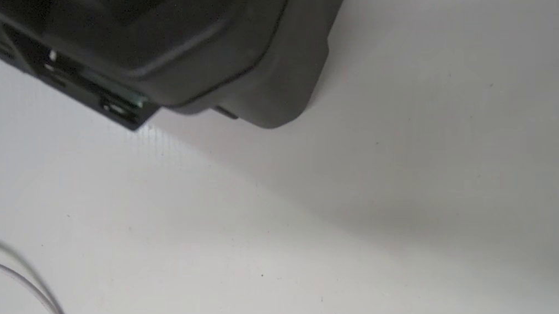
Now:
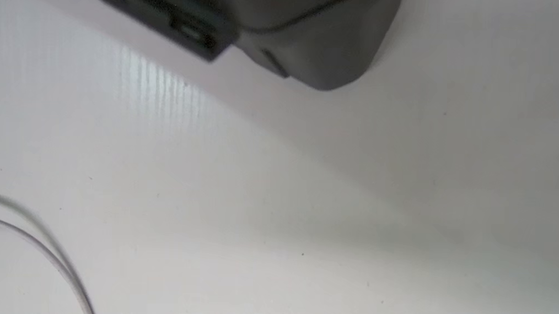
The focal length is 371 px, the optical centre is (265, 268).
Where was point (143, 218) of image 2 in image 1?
[117, 251]
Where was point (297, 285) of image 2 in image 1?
[260, 304]
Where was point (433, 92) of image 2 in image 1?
[366, 125]
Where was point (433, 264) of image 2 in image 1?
[378, 278]
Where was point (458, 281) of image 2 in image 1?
[402, 292]
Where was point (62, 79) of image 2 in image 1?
[39, 128]
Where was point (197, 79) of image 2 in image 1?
[160, 122]
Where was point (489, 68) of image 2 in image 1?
[412, 101]
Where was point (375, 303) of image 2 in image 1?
out of view
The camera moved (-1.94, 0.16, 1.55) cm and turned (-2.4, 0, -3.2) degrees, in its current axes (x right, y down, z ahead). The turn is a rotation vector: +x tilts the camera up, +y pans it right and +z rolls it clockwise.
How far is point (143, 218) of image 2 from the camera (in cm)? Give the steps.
In image 1: (117, 251)
Lens distortion: small
With the camera's turn undone = (117, 251) rotated by (2.4, 0, 3.2) degrees = (118, 227)
Shift in x = 118 - 143 = -25 px
Pixels from centre = 118 - 265 = -147 px
Depth = (focal length * move right - pixels from centre * move ahead) / shift = (371 * (-1.94) - (-147) * 1.55) / (-25) = (-719.74 - (-227.85)) / (-25) = -491.89 / (-25) = 19.7 cm
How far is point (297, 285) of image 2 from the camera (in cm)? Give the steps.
In image 1: (260, 304)
Lens distortion: small
With the camera's turn undone = (260, 304) rotated by (2.4, 0, 3.2) degrees = (258, 288)
Shift in x = 258 - 297 = -39 px
Pixels from centre = 258 - 265 = -7 px
Depth = (focal length * move right - pixels from centre * move ahead) / shift = (371 * (-1.94) - (-7) * 1.55) / (-39) = (-719.74 - (-10.85)) / (-39) = -708.89 / (-39) = 18.2 cm
